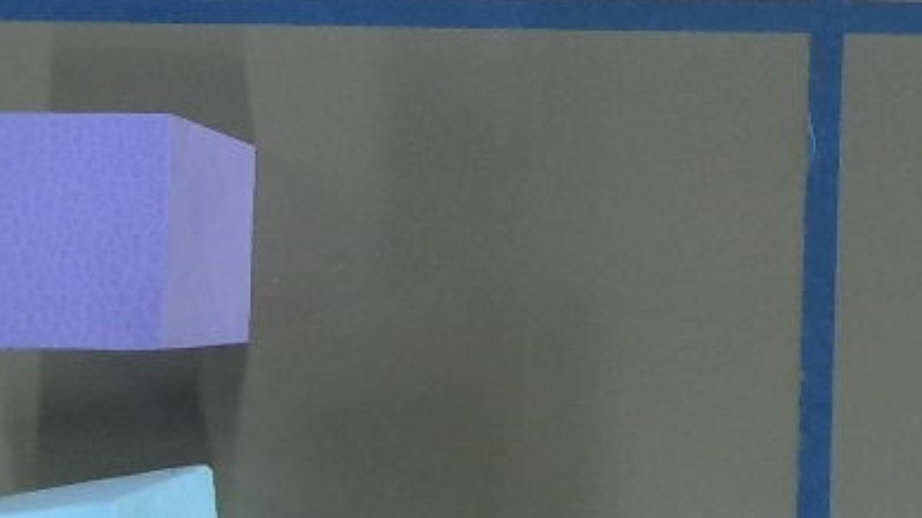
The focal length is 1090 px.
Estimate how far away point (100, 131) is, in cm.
27.9
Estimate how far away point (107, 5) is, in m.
0.343
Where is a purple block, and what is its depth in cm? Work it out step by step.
Pixel: (98, 228)
Edge pixels: (92, 349), (96, 115)
Size in pixels = √((96 − 92)² + (349 − 115)²) = 234 px
Physical size ≈ 6.0 cm
Depth = focal length × physical size ÷ size in pixels = 1090 × 6.0 ÷ 234 = 27.9 cm
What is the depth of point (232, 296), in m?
0.322
